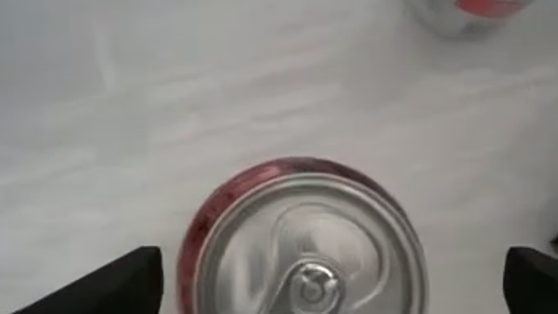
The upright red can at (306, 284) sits 0.9 centimeters from the gripper's fingertips.
